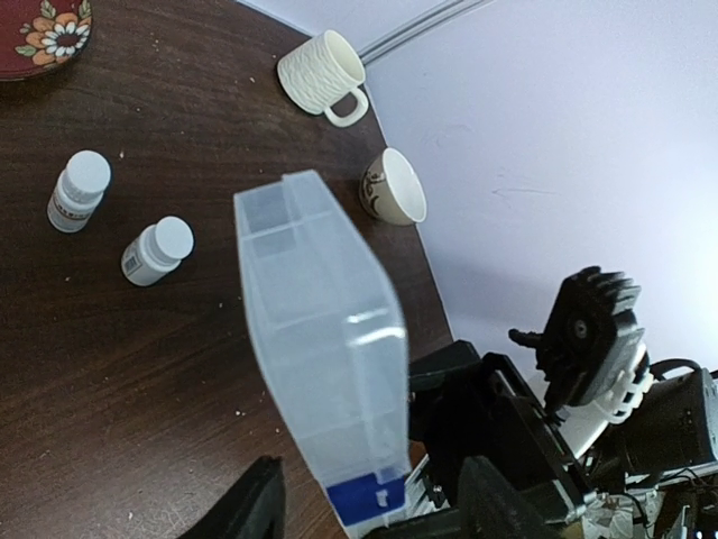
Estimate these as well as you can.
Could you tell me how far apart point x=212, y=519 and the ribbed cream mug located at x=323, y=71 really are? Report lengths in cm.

Approx. 48.5 cm

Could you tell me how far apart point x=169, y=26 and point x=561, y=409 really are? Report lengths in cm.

Approx. 49.0 cm

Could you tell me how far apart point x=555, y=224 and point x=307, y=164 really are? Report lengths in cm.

Approx. 44.3 cm

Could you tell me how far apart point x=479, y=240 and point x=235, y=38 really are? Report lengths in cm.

Approx. 53.6 cm

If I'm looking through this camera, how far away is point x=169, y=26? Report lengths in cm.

Approx. 31.3 cm

